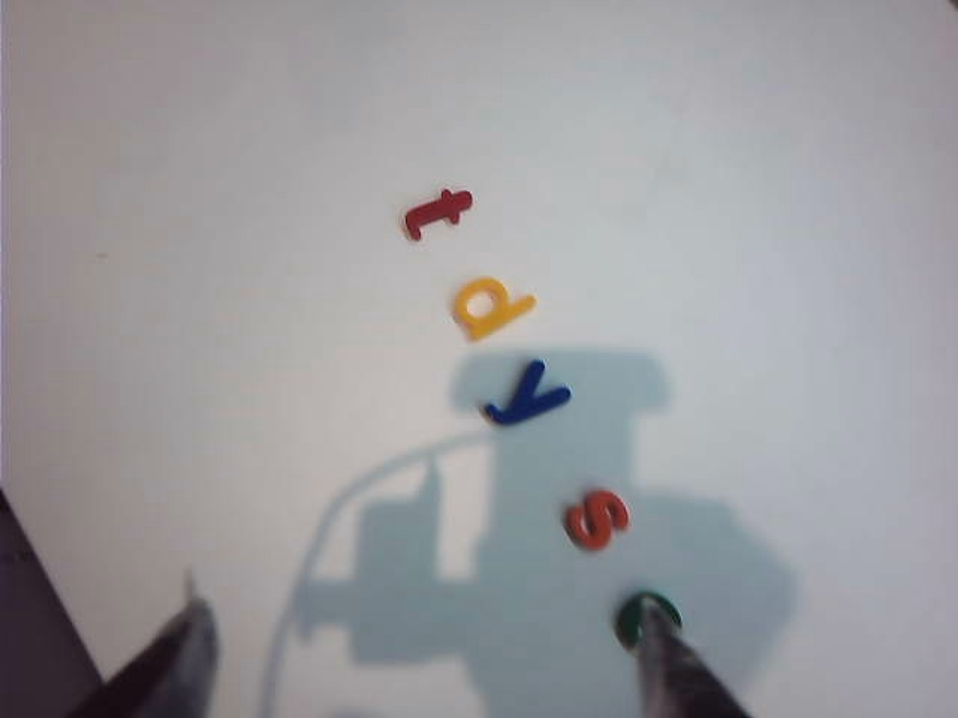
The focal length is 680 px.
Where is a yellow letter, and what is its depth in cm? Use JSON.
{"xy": [503, 310], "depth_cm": 29.0}
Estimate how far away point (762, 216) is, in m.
0.301
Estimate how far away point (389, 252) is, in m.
0.297
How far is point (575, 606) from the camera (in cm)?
27.5
